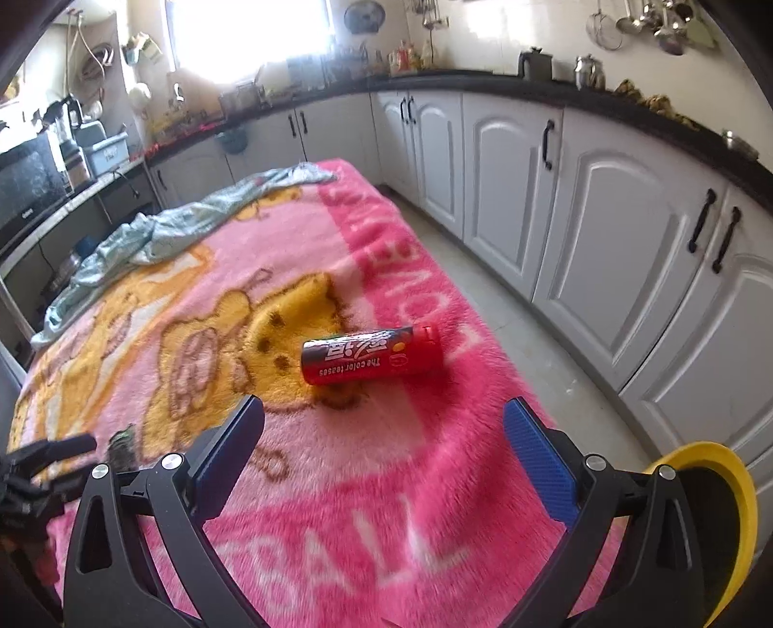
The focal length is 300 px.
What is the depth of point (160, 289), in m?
0.33
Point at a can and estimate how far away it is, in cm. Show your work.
Position in the image: (372, 355)
Endpoints: (301, 367), (441, 345)
Span in the image = sqrt((441 - 301)^2 + (367 - 345)^2) = 142 px
Real span ≈ 9.0 cm
Distance = focal length * real span / span in the image = 300 * 9.0 / 142 = 19.0 cm
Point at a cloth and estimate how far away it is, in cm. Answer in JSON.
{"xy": [184, 232], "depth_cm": 41.2}
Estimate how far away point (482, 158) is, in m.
0.79
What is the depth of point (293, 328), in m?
0.24
